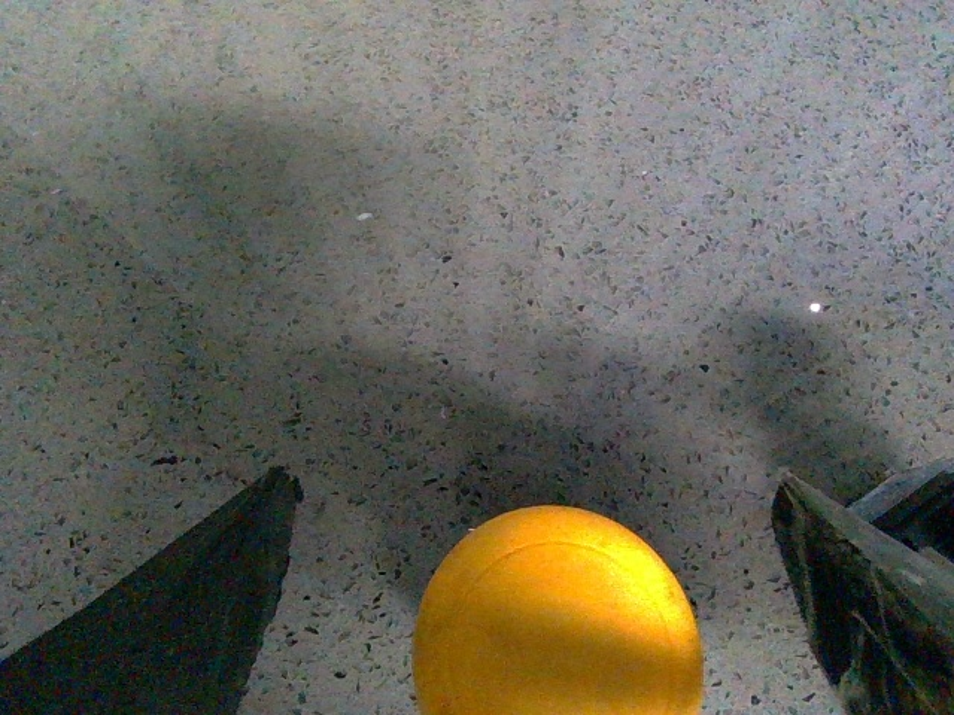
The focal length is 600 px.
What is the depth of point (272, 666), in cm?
14.3
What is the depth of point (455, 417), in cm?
16.3
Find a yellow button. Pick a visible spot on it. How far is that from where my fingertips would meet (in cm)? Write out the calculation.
Where the fingertips would meet: pixel (528, 491), depth: about 10.2 cm
Yellow button: pixel (555, 614), depth: about 7.8 cm
Ahead = object depth - fingertip depth = 7.8 - 10.2 = -2.4 cm
Right of the fingertips: about 0.1 cm
Down from the fingertips: about 1.1 cm
Straight-line distance = sqrt(ahead^2 + right^2 + down^2) = sqrt((-2.4)^2 + 0.1^2 + 1.1^2) = 2.6 cm
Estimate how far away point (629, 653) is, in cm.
7.6
